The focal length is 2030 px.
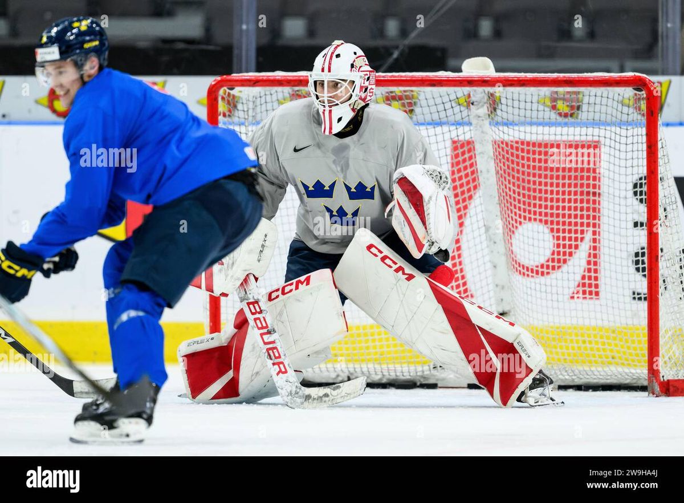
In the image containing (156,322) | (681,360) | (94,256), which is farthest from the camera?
(94,256)

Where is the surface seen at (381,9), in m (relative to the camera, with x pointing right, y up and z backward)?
(0.19, 1.16, -9.75)

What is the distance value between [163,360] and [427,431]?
762 mm

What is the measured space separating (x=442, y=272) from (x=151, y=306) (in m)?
2.18

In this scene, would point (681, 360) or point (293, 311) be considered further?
point (681, 360)

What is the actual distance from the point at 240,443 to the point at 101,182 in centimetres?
59

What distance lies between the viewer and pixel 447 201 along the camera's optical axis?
5.71 meters

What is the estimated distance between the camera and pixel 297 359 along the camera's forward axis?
233 inches

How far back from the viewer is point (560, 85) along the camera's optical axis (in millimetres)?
6645

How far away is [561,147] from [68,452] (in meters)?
4.26

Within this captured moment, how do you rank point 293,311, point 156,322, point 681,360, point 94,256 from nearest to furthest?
point 156,322 → point 293,311 → point 681,360 → point 94,256

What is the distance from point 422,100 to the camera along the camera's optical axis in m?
7.41

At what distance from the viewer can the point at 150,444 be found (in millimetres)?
3914

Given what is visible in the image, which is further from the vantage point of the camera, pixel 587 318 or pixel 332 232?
pixel 587 318

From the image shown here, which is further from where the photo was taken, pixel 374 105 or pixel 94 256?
pixel 94 256

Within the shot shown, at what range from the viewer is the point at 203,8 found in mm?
9648

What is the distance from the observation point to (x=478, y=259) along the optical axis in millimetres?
7691

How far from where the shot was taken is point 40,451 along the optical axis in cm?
369

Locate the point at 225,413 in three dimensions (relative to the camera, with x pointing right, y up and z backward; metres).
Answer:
(-0.30, -0.42, -5.25)

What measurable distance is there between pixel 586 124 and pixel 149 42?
2.90 metres

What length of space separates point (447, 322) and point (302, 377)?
58cm

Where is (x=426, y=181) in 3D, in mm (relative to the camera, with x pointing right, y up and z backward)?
(234, 193, -5602)

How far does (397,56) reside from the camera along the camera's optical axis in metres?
9.44
